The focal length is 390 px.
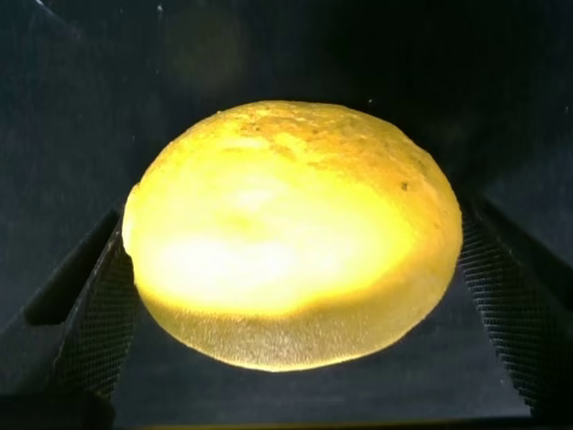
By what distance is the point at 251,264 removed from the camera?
73mm

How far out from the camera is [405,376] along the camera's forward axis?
0.21 metres

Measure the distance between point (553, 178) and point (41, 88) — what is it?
0.15m

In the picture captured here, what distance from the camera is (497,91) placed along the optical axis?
10.2cm

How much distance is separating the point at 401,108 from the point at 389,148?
0.03 m

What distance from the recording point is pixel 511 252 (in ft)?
0.29

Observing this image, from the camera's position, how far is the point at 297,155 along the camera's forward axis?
73 millimetres

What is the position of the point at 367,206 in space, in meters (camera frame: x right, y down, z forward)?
(0.015, -0.002, 0.072)

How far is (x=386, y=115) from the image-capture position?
105 millimetres

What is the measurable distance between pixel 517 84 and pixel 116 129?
0.345ft

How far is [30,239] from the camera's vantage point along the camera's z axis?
0.12 meters

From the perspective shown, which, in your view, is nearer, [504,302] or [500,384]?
[504,302]

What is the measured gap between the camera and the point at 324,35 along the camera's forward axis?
0.293ft

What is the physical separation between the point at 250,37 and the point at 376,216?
0.05 metres

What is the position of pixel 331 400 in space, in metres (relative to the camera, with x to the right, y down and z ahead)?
(0.026, 0.108, 0.226)

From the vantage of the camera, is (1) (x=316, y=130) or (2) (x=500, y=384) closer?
(1) (x=316, y=130)

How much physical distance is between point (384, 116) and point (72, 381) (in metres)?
0.09

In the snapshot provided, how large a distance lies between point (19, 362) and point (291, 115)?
0.222ft

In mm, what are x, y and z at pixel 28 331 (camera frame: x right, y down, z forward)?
(-49, 22, 69)

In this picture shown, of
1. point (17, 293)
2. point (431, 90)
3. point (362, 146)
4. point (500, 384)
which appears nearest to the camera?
point (362, 146)

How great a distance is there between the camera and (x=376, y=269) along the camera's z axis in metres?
0.07

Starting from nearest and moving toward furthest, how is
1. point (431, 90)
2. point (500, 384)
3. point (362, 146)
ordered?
1. point (362, 146)
2. point (431, 90)
3. point (500, 384)
